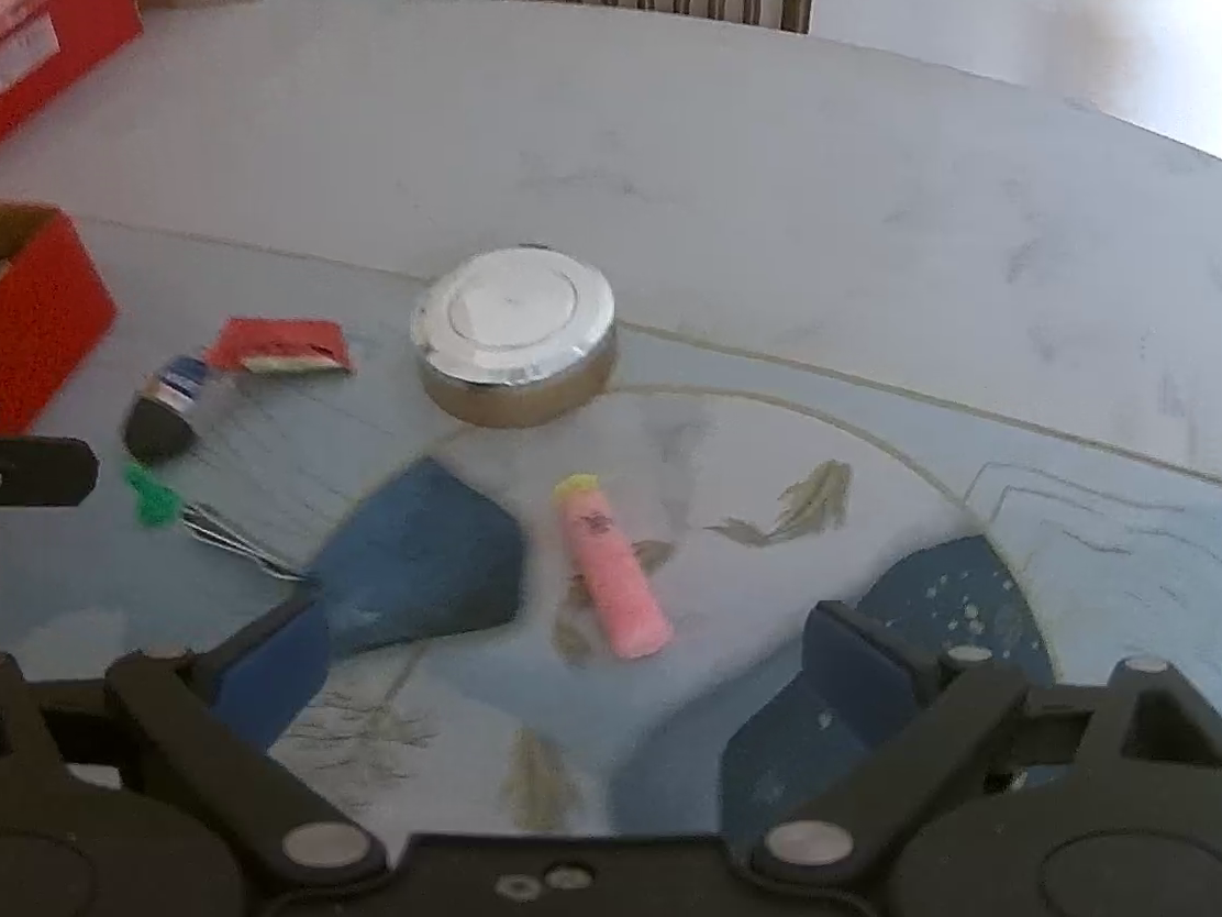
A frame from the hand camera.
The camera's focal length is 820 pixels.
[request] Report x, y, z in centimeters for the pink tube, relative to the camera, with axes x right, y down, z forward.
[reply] (1.7, 5.8, 22.7)
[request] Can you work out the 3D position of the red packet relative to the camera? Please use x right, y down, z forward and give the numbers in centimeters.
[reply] (-12.3, -2.9, 30.5)
